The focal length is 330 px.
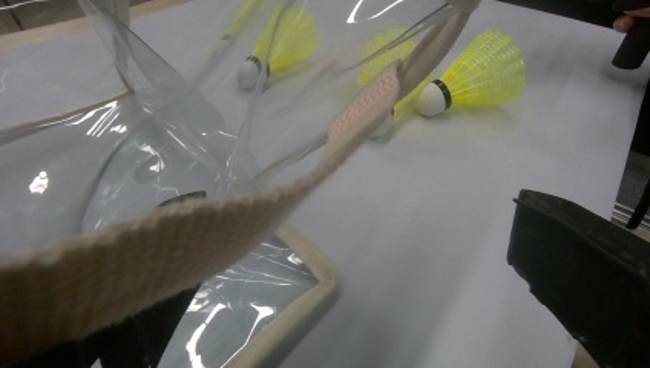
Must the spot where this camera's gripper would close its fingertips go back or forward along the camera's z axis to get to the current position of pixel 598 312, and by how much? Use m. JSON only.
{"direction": "back", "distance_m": 0.048}

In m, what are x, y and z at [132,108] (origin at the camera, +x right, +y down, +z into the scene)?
(-0.155, -0.061, 0.268)

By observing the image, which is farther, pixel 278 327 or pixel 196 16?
pixel 196 16

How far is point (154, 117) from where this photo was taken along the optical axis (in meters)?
0.261

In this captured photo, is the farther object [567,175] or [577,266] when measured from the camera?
[567,175]

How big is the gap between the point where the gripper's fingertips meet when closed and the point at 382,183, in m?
0.116

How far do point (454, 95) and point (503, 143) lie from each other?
0.054 m

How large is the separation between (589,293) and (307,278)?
119 mm

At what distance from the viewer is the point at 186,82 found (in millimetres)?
303

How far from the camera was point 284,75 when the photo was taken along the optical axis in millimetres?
320

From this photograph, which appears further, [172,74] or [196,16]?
[196,16]

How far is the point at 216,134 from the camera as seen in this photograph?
0.252 m

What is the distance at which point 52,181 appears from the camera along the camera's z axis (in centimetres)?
20.9

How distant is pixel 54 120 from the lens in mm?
246

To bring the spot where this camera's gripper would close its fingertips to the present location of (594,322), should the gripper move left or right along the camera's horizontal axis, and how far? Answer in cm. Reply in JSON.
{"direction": "right", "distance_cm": 4.4}

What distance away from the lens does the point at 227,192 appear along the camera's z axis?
21.2 cm

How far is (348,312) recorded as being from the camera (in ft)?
0.531

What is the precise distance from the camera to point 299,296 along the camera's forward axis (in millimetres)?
158

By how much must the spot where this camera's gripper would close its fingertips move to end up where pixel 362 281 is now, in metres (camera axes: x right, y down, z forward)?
(0.010, 0.045, 0.061)

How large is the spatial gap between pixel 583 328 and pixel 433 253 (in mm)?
119

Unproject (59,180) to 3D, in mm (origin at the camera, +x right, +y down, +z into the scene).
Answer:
(-169, -2, 210)

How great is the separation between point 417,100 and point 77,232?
9.89 inches

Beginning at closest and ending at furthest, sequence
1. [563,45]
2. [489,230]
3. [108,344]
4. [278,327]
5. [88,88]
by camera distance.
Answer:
[108,344] < [278,327] < [489,230] < [88,88] < [563,45]

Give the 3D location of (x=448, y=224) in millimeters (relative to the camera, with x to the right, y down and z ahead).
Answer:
(76, 25, 203)

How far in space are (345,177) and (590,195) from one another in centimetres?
17.1

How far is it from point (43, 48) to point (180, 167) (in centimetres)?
25.1

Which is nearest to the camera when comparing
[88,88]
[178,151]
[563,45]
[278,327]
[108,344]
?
[108,344]
